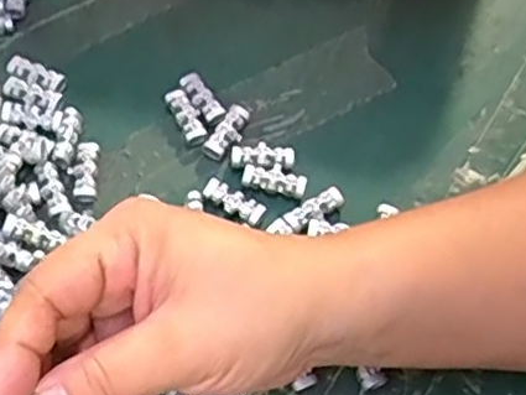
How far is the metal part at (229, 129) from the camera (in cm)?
36.0
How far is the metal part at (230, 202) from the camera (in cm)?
34.2
